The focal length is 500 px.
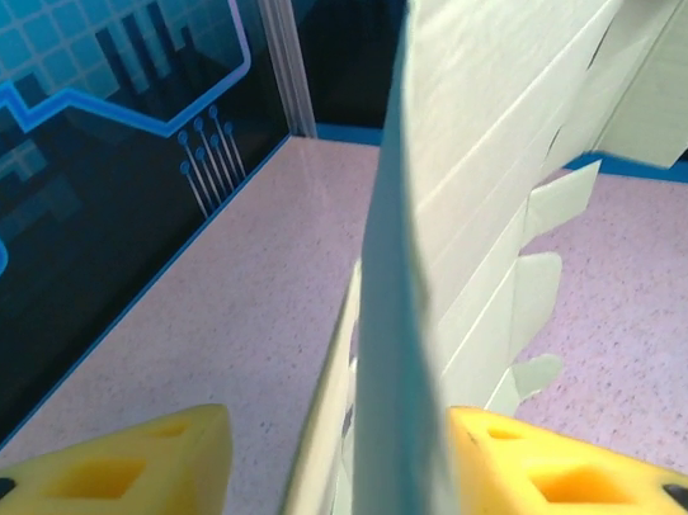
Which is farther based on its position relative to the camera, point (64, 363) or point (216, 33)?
point (216, 33)

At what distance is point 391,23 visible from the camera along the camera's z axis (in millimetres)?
744

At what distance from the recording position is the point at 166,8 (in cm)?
62.1

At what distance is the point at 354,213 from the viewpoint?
0.71 metres

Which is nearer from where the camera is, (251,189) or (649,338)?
(649,338)

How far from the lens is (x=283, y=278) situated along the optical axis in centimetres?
63.6

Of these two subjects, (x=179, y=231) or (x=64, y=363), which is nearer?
(x=64, y=363)

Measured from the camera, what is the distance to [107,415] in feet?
1.72

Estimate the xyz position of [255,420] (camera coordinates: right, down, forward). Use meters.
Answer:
(-0.089, 0.164, 0.496)

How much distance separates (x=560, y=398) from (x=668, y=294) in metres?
0.18

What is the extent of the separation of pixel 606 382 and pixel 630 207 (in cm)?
26.9

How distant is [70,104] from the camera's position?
0.53 m

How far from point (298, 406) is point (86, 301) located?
308 mm

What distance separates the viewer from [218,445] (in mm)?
87

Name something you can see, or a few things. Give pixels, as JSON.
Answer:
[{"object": "paper box", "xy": [481, 137]}]

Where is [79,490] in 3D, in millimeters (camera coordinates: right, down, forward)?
(-37, 33, 68)

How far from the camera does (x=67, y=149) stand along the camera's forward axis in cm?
54.0
